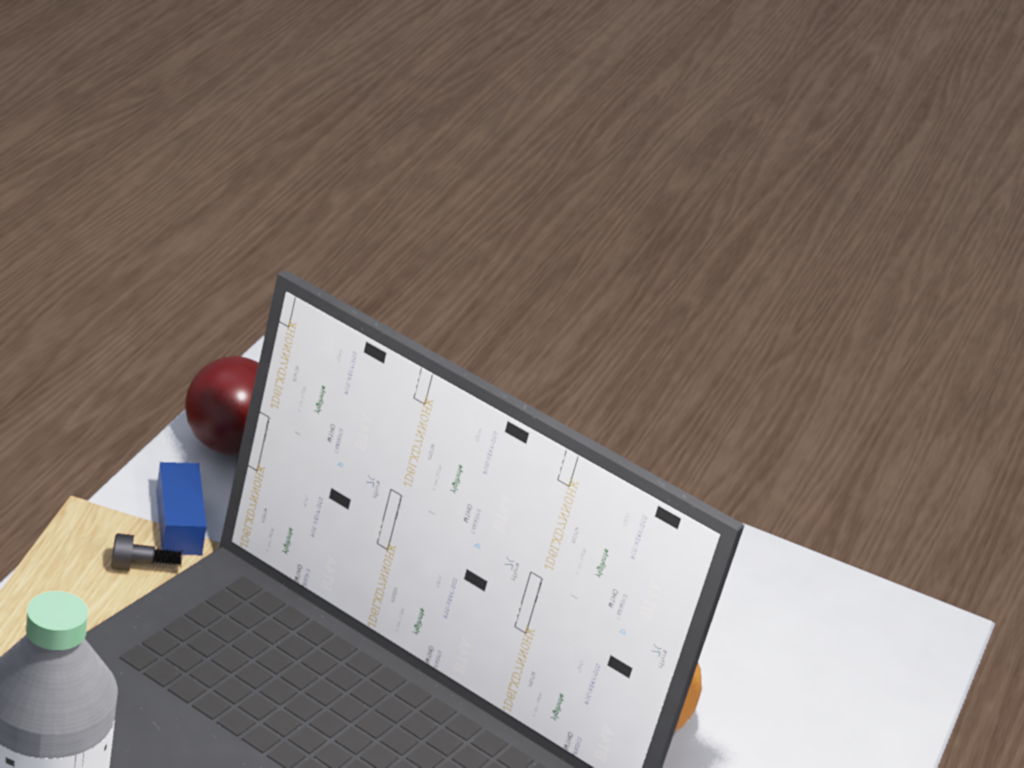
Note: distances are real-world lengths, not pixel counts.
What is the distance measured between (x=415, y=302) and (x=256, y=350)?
4.153 ft

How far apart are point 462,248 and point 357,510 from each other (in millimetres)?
1699

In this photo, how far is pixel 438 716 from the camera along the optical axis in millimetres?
1393

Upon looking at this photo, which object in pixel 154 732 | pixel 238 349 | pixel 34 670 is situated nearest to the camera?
pixel 34 670

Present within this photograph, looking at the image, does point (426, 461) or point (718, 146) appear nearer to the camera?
point (426, 461)

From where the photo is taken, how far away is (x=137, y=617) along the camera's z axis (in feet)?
4.655

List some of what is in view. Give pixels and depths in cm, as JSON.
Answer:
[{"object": "bolt", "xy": [140, 553], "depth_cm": 146.4}, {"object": "ball", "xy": [221, 402], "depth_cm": 154.9}]

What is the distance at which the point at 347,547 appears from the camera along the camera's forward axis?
1.428 meters

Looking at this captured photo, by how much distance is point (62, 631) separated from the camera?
1161mm

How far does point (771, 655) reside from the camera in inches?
59.80

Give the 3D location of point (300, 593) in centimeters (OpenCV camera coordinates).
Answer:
(-13.1, 13.0, 146.2)

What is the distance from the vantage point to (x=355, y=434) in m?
1.398

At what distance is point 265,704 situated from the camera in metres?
1.375

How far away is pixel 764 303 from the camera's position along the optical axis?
122.75 inches

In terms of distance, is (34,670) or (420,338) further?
(420,338)

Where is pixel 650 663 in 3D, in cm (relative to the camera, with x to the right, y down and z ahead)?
(7.8, 15.7, 132.5)

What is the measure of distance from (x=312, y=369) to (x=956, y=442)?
1662 millimetres

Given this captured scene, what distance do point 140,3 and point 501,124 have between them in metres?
0.583
